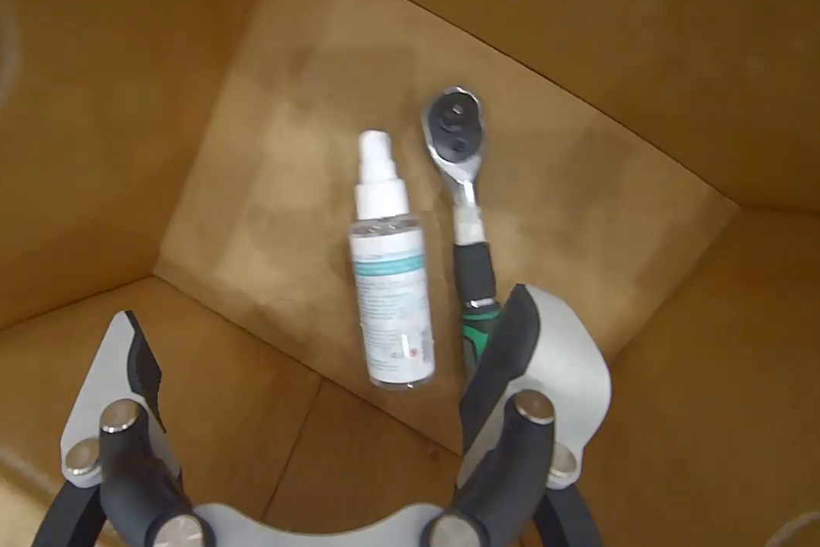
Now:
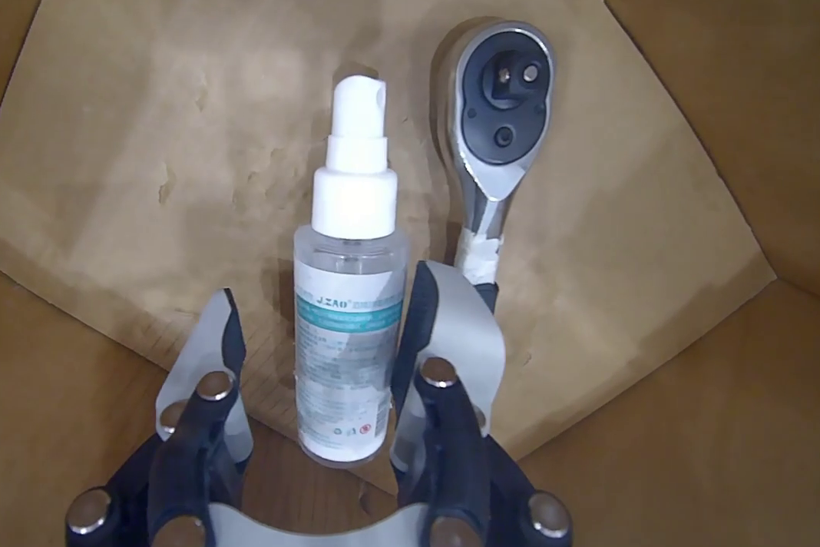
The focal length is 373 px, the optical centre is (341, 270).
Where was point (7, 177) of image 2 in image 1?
[184, 228]
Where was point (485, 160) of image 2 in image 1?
[451, 161]
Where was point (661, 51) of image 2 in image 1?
[550, 75]
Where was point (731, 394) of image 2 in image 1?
[716, 302]
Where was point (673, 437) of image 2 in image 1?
[679, 349]
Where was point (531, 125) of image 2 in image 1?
[474, 136]
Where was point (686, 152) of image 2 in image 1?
[604, 131]
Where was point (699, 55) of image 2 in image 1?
[564, 71]
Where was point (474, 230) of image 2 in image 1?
[458, 205]
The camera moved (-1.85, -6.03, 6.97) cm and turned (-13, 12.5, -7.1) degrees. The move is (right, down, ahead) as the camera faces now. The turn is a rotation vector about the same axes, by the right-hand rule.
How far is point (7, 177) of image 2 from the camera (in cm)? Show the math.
Same point in image 1: (184, 228)
Lens distortion: too large to triangulate
Estimated depth ≈ 13.7 cm
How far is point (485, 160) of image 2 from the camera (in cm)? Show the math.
Same point in image 1: (451, 161)
Lens distortion: small
Without the rotation = (451, 161) rotated by (13, -12.5, 7.1) degrees = (391, 79)
Parallax in x = 391 − 485 = -94 px
Pixels from centre = 391 − 341 = 50 px
Depth = (focal length × move right − pixels from centre × move ahead) ÷ parallax = (373 × (-1.85) − 50 × 6.97) ÷ (-94) = (-690.05 − 348.5) ÷ (-94) = -1038.55 ÷ (-94) = 11.0 cm
